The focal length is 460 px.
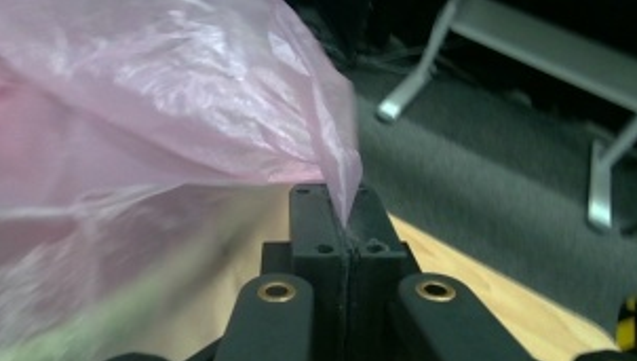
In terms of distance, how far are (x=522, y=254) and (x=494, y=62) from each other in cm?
91.7

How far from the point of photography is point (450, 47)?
1.961 m

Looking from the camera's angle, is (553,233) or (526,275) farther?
(553,233)

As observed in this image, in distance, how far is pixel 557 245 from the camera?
142.4 centimetres

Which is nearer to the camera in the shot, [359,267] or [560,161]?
[359,267]

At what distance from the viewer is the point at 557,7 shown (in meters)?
1.697

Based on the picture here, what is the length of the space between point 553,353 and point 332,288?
33.6 cm

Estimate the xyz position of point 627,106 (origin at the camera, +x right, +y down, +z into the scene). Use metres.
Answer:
(1.090, -0.261, 1.679)

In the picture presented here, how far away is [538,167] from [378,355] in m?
1.793

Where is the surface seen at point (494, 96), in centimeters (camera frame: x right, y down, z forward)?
(74.1, -35.7, 198.4)

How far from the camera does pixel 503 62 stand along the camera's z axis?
1.926 m

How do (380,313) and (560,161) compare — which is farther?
(560,161)

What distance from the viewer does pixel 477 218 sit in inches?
56.18

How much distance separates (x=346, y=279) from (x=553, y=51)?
188.1 cm

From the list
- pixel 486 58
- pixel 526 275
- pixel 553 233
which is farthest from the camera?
pixel 486 58

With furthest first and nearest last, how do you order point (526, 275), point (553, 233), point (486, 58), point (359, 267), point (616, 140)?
point (486, 58) > point (616, 140) > point (553, 233) > point (526, 275) > point (359, 267)

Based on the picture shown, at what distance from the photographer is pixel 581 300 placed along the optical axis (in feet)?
4.243

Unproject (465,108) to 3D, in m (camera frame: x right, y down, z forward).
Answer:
(0.578, -0.284, 1.855)

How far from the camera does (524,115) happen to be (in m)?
1.928

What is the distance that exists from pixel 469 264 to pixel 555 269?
3.712 feet

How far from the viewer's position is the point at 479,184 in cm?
154.6

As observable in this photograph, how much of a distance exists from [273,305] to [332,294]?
0.015 m

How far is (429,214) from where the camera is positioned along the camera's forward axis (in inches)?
54.56
